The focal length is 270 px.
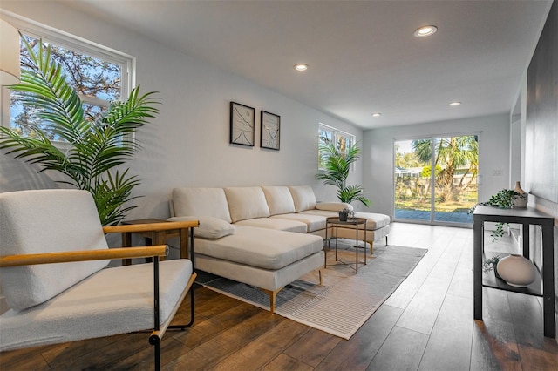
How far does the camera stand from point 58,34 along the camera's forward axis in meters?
2.21

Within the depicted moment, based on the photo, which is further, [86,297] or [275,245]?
[275,245]

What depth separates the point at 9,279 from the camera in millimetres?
1074

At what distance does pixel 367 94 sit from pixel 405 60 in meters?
1.25

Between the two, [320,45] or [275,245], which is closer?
[275,245]

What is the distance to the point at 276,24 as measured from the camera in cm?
241

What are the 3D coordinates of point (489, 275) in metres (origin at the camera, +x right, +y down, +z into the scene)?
(1.60, 0.68, 2.08)

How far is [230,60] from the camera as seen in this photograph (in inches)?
125

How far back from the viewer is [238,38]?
8.75 ft

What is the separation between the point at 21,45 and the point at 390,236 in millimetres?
5151

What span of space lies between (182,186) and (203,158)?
43 cm

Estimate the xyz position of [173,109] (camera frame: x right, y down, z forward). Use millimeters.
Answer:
(-1122, -815, 2936)

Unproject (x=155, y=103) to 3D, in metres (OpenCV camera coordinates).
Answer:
(-1.16, -0.78, 2.59)

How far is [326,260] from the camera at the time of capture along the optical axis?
328cm

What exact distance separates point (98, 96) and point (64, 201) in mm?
1383

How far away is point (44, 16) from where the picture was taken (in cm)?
209

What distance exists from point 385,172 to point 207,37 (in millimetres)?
5521

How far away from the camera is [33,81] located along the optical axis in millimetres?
1846

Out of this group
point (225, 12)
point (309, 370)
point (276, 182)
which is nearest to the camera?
point (309, 370)

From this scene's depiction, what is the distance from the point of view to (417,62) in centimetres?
314

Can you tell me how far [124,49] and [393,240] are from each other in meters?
4.39

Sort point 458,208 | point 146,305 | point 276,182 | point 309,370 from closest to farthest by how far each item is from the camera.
point 146,305 → point 309,370 → point 276,182 → point 458,208

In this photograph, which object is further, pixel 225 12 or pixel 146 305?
pixel 225 12
